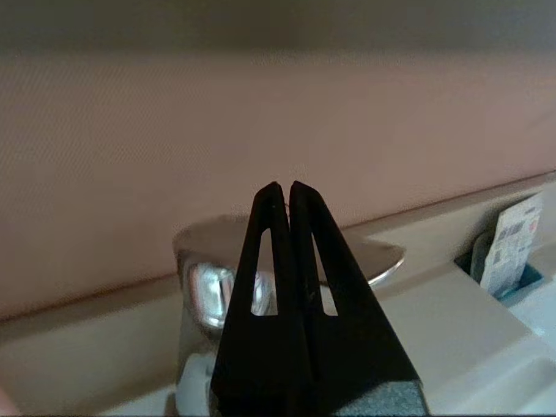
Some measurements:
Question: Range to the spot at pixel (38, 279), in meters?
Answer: It's 0.20 m away.

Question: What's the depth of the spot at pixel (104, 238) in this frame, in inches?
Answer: Around 8 in.

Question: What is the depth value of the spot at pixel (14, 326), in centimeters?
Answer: Around 20 cm.

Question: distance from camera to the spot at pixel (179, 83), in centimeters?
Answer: I'd estimate 18 cm.

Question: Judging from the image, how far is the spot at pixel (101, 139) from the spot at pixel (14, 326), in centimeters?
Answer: Looks like 12 cm.

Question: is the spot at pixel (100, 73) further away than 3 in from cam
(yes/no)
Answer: yes

